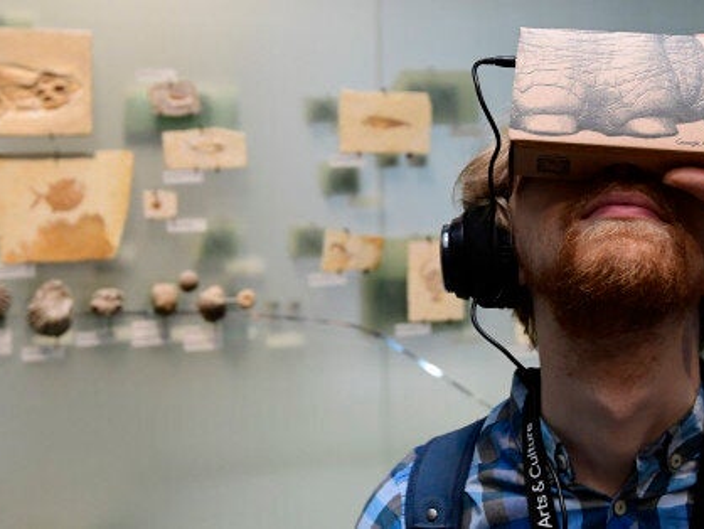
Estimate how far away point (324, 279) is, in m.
2.441
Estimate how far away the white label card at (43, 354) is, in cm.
226.2
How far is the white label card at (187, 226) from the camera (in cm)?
235.5
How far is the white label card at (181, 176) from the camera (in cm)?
235.0
